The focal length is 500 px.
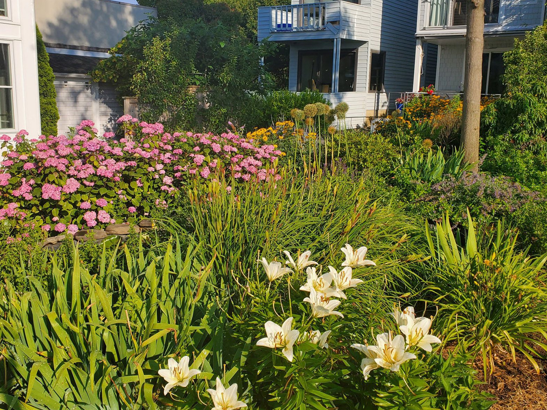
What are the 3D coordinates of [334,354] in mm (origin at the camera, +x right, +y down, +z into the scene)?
(280, 690, 2312)

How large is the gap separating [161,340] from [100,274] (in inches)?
25.1

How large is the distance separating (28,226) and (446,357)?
3709 millimetres

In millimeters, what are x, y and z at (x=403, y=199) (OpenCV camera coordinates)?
(1483, -65, 5693)

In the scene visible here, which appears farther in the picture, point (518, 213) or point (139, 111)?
point (139, 111)

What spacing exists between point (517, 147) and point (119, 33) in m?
17.7

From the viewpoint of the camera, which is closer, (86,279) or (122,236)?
(86,279)

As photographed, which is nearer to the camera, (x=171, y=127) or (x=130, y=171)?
(x=130, y=171)

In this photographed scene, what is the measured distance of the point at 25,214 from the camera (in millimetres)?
4900

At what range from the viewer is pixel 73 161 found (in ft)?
17.3

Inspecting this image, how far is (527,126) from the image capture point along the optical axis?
29.3ft

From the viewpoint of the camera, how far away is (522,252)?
12.8ft

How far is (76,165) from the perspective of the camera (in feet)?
17.0

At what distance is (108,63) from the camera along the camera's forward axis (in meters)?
13.1

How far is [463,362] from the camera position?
7.68 feet

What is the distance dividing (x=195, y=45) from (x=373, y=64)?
10.6 metres

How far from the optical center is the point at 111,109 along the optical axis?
14169 mm

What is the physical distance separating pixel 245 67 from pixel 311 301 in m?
11.9

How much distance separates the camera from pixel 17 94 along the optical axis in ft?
30.9

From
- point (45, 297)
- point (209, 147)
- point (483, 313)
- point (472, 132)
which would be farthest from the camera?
point (472, 132)

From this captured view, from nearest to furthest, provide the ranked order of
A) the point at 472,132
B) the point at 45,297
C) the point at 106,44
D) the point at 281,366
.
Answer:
the point at 281,366, the point at 45,297, the point at 472,132, the point at 106,44

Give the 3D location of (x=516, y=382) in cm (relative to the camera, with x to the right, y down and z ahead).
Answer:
(149, 109, 306)

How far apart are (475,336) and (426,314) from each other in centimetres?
57
